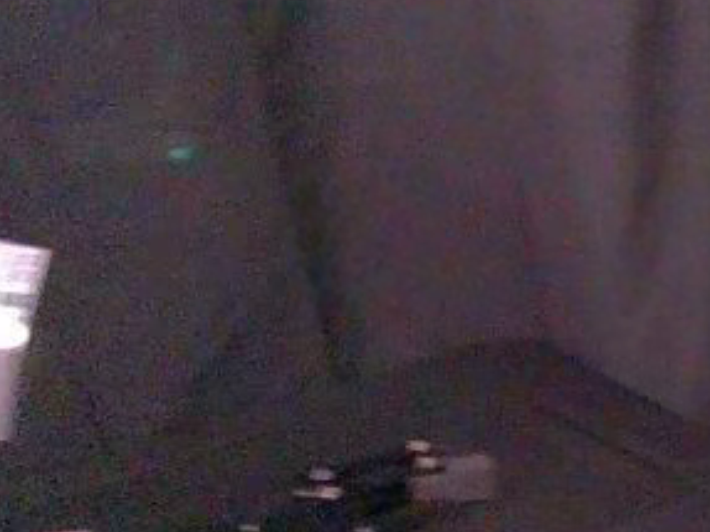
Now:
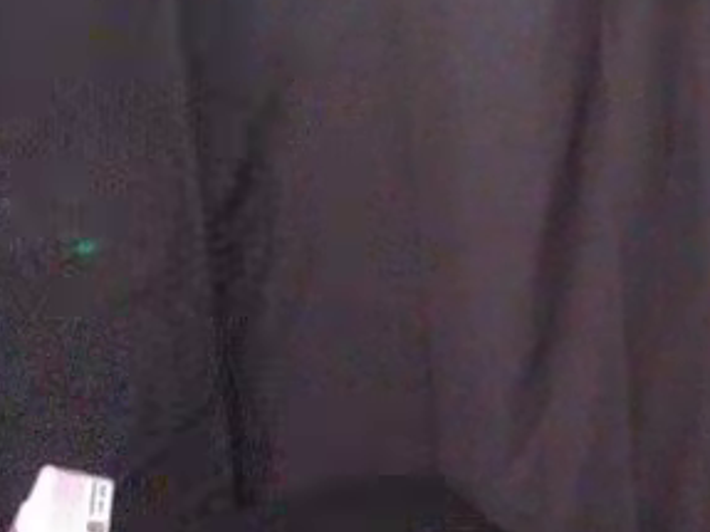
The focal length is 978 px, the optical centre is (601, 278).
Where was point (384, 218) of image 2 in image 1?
[453, 51]
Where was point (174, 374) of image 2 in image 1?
[247, 243]
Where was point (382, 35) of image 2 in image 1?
out of view
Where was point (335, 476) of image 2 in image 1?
[436, 346]
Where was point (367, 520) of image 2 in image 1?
[471, 386]
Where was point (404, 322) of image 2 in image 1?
[490, 169]
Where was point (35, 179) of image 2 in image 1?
[64, 35]
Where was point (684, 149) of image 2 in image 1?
out of view
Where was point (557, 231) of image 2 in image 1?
[650, 47]
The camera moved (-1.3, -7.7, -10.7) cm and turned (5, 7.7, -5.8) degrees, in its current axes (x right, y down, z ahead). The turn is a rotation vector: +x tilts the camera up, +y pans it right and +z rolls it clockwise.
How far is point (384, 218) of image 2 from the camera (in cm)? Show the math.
Match in image 1: (453, 51)
Lens distortion: small
With the camera's turn undone = (453, 51) rotated by (-5, -7.7, 5.8) degrees = (339, 114)
Shift in y = 114 - 218 = -104 px
Pixels from centre = 114 - 278 = -164 px
Depth = (focal length * move down - pixels from centre * move ahead) / shift = (978 * (-7.7) - (-164) * (-10.7)) / (-104) = (-7530.6 - 1754.8) / (-104) = -9285.4 / (-104) = 89.3 cm
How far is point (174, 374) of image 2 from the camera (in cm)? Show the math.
Match in image 1: (247, 243)
Lens distortion: small
With the camera's turn undone = (247, 243) rotated by (-5, -7.7, 5.8) degrees = (92, 284)
Shift in y = 284 - 374 = -90 px
Pixels from centre = 284 - 278 = 6 px
Depth = (focal length * move down - pixels from centre * move ahead) / shift = (978 * (-7.7) - 6 * (-10.7)) / (-90) = (-7530.6 - (-64.2)) / (-90) = -7466.4 / (-90) = 83.0 cm
